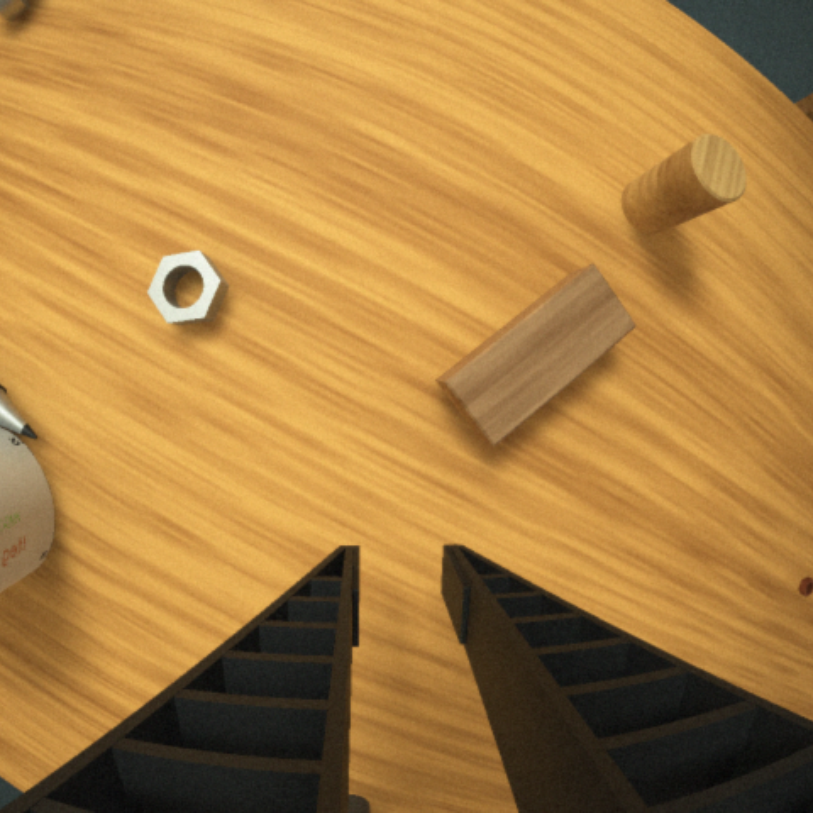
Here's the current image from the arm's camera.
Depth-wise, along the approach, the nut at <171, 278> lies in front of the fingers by 5.4 cm.
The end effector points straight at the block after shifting 5.0 cm to the right and 6.1 cm up.
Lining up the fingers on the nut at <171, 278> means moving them 8.4 cm to the left and 9.2 cm up.
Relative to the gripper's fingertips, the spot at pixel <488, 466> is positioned 3.9 cm to the right, 1.8 cm up and 6.2 cm forward.
